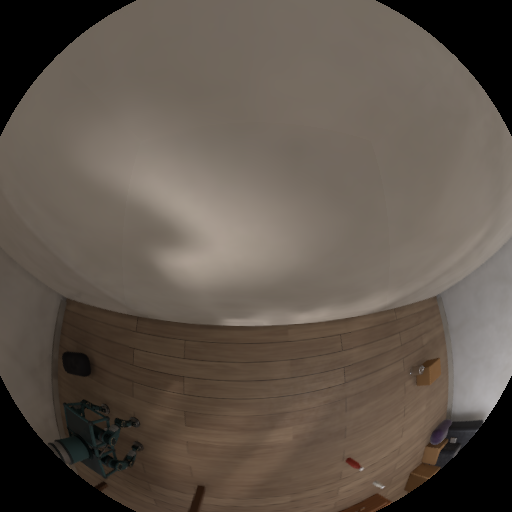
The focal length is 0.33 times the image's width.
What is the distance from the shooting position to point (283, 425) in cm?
76.2

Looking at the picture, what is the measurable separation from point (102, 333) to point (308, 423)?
71.25 inches

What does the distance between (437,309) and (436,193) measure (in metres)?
2.545

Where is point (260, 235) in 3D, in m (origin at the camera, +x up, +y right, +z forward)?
(0.037, 0.008, 0.303)

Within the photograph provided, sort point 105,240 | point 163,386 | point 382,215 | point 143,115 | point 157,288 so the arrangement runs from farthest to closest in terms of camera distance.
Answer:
point 163,386, point 157,288, point 105,240, point 382,215, point 143,115

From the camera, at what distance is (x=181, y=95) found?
0.338ft

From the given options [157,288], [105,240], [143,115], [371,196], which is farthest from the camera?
[157,288]

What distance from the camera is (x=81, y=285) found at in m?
0.568

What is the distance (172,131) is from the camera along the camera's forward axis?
0.448 ft

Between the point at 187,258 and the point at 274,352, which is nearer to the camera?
the point at 187,258

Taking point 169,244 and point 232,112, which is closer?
point 232,112

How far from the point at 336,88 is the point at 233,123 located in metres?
0.116

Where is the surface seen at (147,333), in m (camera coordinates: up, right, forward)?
(-0.599, -0.839, 1.035)

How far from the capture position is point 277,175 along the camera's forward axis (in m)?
0.199

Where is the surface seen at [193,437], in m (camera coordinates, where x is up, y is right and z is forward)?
(-1.282, -0.442, 0.643)

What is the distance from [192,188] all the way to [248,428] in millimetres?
1388

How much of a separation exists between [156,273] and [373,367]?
167.9cm

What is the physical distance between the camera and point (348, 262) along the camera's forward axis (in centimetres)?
40.0

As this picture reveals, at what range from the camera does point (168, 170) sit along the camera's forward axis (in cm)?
18.0

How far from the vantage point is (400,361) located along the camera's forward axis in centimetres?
99.1

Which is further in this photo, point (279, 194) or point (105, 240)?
point (105, 240)

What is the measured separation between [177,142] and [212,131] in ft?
0.142

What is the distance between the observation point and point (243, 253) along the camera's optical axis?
351mm
